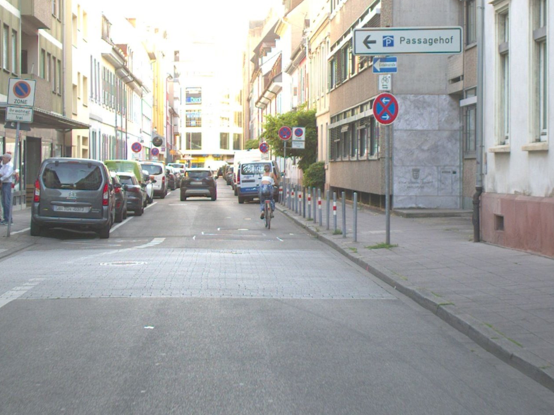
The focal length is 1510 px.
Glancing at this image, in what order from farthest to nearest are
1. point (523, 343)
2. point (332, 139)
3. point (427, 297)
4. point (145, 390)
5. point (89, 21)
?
point (332, 139) > point (89, 21) > point (427, 297) > point (523, 343) > point (145, 390)

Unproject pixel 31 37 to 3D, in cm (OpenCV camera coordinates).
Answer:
(-800, -550, 4904)

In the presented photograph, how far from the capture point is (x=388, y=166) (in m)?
48.1

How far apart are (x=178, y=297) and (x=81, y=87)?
153 ft

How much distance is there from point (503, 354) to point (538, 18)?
1274 cm

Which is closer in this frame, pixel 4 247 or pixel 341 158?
pixel 4 247

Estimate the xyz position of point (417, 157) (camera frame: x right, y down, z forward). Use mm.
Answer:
(4307, -1527, 46095)

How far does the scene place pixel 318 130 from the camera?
66303 millimetres

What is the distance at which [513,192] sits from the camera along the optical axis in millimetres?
26931

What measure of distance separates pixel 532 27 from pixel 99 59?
48.8 meters

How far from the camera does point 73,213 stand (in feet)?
110

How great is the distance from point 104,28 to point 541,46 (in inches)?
2191

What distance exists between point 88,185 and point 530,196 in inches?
470

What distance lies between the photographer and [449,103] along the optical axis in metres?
46.1

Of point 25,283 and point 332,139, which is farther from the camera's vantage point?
point 332,139

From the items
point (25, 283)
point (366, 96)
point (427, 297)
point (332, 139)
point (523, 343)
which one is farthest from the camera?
point (332, 139)

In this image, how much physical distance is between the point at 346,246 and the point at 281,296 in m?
12.0

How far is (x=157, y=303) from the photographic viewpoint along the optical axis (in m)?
17.0

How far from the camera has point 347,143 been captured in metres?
63.4

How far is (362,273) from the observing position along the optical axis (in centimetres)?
2203

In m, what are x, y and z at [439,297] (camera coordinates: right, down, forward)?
(1.85, 1.02, 17.19)

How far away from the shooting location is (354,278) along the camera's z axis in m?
21.1
